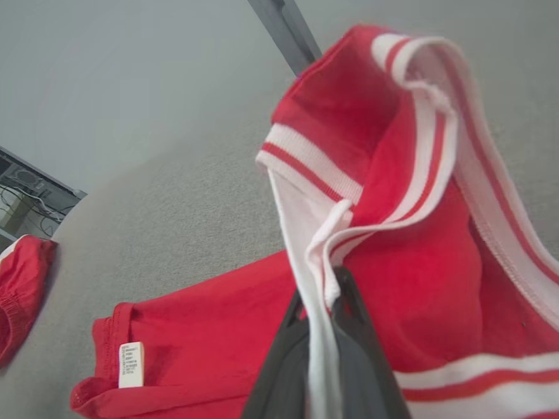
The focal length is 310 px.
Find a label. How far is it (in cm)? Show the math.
Location: (132, 351)
Edges: (130, 386), (132, 342)
Apparent size = sqrt((132 - 130)^2 + (386 - 342)^2) = 44 px
Actual size: about 3.1 cm
Distance = focal length * actual size / apparent size = 310 * 3.1 / 44 = 21.8 cm
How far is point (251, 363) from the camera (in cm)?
19.8
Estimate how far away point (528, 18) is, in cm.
23.8
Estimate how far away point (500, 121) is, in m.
0.200
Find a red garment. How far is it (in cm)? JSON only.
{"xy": [11, 291], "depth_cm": 42.1}
